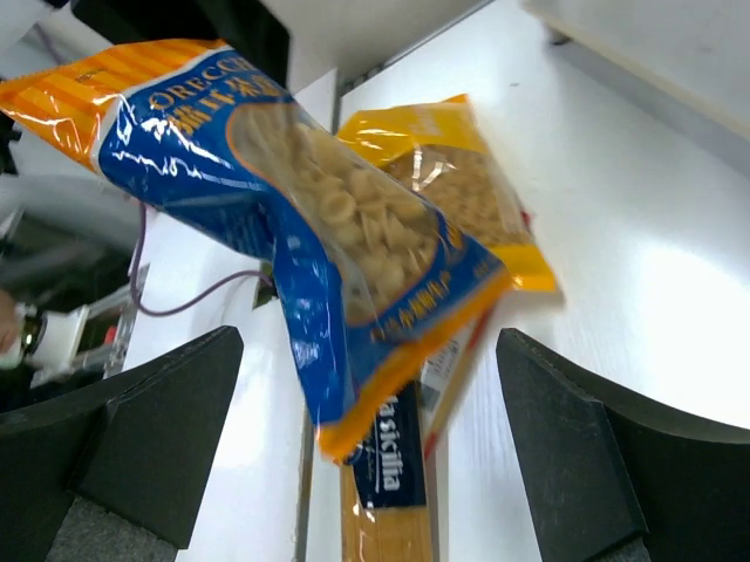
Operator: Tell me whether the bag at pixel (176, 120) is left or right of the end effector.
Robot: Hmm, left.
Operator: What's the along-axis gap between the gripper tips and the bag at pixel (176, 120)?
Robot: It's 94 millimeters.
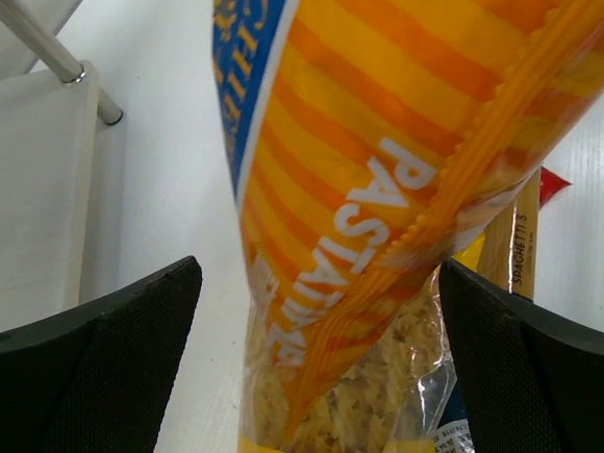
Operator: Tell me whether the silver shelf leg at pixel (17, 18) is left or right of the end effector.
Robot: Hmm, left.
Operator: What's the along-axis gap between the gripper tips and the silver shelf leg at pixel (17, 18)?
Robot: It's 271 millimeters.
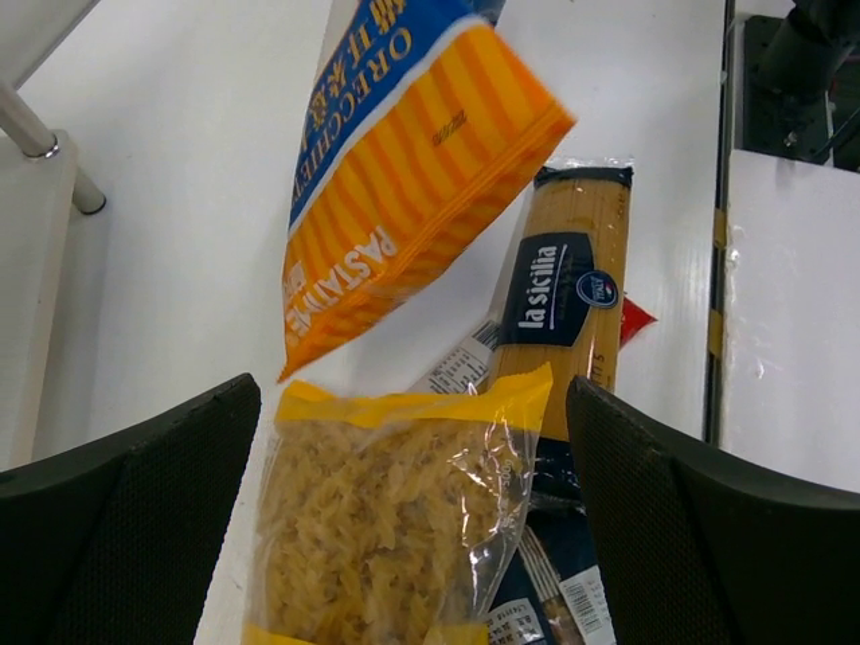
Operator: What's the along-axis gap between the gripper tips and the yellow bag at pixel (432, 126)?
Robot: It's 98 millimeters.
